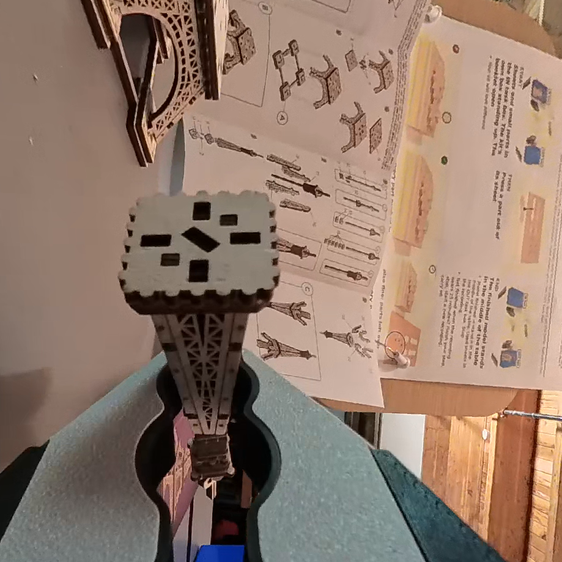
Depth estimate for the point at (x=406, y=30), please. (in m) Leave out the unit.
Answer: 0.412
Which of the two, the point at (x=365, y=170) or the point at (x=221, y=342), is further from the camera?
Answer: point at (x=365, y=170)
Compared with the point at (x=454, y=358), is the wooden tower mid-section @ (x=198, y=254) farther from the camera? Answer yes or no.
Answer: No.
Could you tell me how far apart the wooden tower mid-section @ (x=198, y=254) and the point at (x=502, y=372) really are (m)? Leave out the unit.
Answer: 0.439
